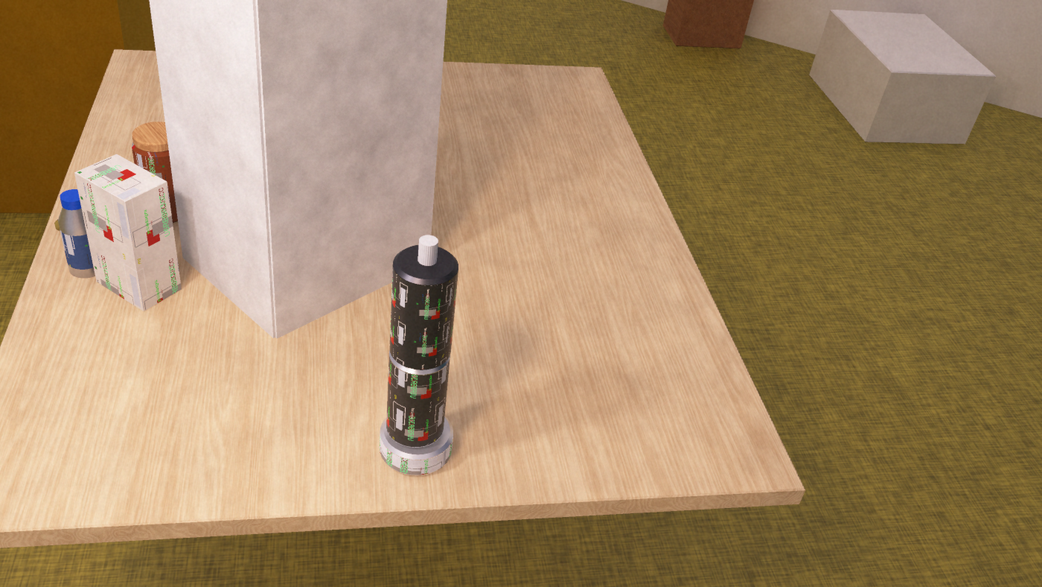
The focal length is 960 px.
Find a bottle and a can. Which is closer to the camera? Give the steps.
Bottle: at (75, 235), depth ~ 126.6 cm
Can: at (423, 309), depth ~ 96.1 cm
Comparison: 96.1 < 126.6
Answer: can
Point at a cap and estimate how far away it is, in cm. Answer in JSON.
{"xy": [428, 250], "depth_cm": 94.7}
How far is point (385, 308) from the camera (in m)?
1.332
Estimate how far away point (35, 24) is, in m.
2.183
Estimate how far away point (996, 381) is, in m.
2.401
